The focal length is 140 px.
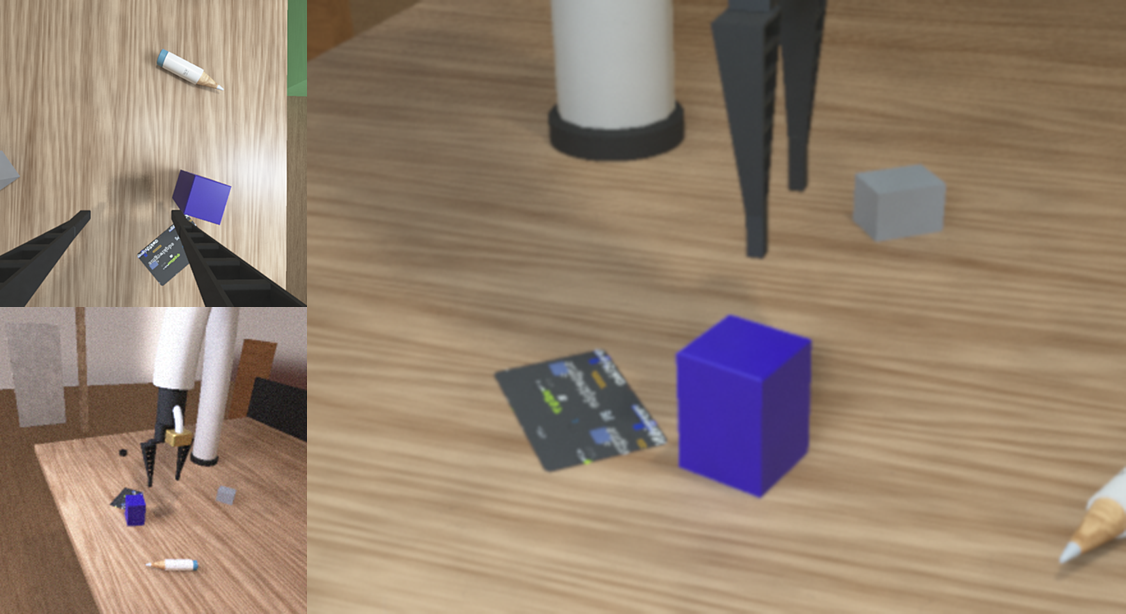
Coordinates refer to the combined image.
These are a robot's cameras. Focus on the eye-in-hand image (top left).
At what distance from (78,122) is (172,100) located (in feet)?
0.426

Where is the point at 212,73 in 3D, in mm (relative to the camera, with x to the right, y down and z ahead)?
(80, -109, 200)

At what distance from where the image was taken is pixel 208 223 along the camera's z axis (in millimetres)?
196

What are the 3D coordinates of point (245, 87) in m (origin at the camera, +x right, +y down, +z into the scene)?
(0.126, -0.090, 0.203)

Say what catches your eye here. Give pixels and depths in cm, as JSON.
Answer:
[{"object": "card", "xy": [165, 255], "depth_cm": 19.1}, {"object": "block", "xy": [201, 197], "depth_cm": 14.0}, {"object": "marker", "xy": [185, 70], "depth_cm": 18.0}]

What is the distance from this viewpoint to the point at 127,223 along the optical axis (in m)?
0.189

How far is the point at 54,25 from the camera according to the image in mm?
186

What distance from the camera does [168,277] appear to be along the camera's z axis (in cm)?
19.1

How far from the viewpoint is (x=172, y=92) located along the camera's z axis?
19.6 centimetres

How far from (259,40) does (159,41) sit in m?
0.138

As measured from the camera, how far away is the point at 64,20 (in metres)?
0.187

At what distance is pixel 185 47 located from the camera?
198 mm

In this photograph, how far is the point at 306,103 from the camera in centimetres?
109.0

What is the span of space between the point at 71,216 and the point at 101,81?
182 millimetres

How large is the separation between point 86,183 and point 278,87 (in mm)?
292
